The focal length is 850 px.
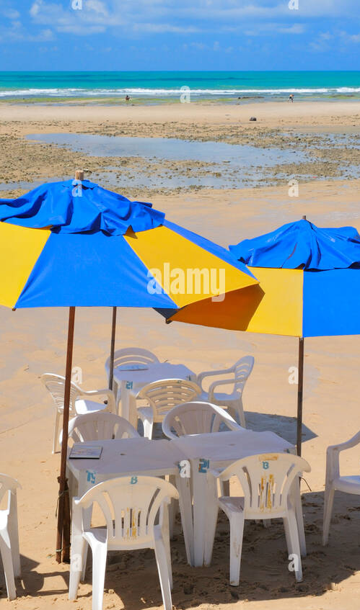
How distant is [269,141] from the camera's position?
38.3m

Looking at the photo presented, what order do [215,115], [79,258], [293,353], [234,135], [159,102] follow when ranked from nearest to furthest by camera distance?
[79,258] → [293,353] → [234,135] → [215,115] → [159,102]

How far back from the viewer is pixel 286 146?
118 ft

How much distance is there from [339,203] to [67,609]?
16914 mm

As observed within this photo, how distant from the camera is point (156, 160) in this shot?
30672 mm

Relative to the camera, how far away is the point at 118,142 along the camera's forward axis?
37649 mm

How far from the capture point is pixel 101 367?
9967 millimetres

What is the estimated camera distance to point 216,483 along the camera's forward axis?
5.55m

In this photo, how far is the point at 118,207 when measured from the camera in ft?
18.1

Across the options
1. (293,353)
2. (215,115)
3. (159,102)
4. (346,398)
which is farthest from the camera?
(159,102)

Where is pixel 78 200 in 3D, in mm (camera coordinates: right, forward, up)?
(-648, 5436, 667)

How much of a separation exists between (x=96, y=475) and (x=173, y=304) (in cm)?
130

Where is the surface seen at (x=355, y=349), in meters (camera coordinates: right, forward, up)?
(2.25, 10.88, -0.57)

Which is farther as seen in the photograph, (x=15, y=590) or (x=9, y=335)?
(x=9, y=335)

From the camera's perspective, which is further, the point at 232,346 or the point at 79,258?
the point at 232,346

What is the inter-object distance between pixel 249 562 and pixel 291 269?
6.65ft

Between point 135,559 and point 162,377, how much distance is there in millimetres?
2529

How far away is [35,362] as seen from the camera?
1009 centimetres

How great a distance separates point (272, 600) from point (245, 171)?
23.4 meters

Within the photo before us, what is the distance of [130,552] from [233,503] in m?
0.90

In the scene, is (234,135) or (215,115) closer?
(234,135)

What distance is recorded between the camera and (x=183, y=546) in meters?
6.08

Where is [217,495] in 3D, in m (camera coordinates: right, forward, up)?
(0.25, 5.66, -1.27)
